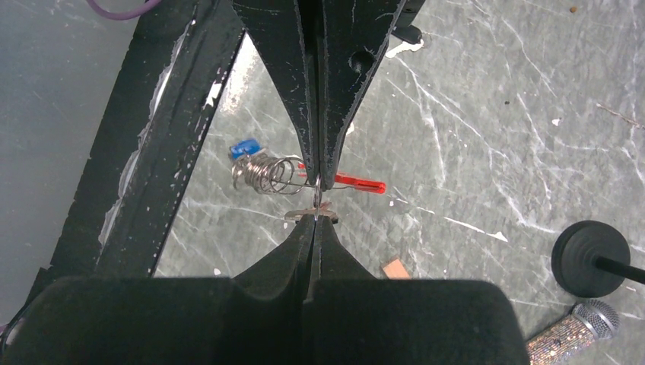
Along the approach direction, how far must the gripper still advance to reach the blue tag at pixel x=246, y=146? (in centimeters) 22.2 cm.
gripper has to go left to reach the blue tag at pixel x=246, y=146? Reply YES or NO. YES.
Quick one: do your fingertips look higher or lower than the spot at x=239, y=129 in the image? Lower.
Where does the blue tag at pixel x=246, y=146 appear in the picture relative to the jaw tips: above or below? Above.
